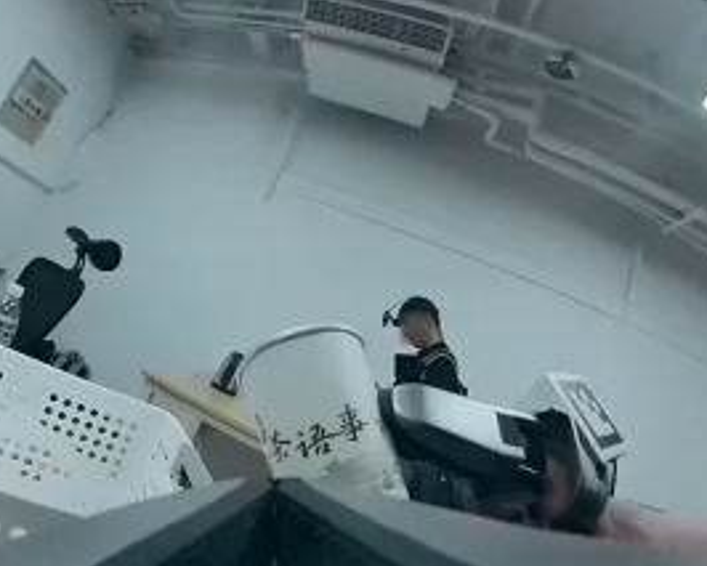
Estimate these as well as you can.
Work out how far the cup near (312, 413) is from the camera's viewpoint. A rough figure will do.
0.2 metres.
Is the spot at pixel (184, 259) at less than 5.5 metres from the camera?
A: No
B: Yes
B
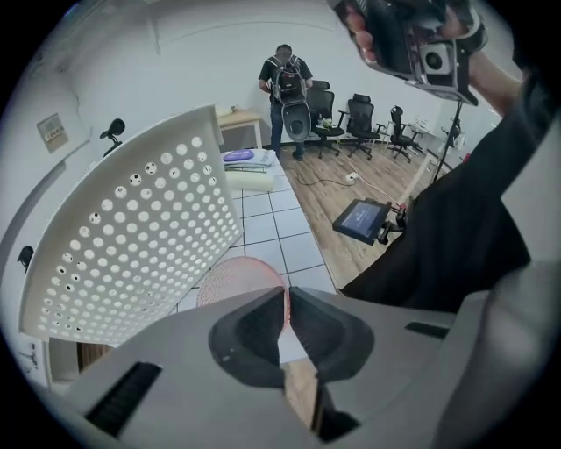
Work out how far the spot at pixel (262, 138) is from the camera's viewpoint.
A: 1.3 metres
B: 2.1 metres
B
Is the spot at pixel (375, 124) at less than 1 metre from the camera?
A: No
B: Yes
A
